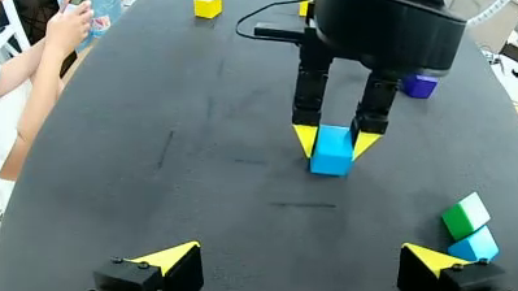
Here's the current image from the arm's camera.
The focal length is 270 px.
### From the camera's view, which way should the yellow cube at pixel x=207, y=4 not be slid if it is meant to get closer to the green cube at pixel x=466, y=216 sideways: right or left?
Left.

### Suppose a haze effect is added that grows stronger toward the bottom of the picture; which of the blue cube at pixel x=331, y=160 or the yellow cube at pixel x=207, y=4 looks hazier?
The blue cube.

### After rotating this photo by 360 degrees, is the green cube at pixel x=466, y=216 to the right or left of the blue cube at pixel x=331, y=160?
Right.

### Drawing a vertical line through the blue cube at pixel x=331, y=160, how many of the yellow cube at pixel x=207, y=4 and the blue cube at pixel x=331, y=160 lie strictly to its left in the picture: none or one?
One.

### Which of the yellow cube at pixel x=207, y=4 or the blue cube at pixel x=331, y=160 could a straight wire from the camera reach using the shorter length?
The blue cube.

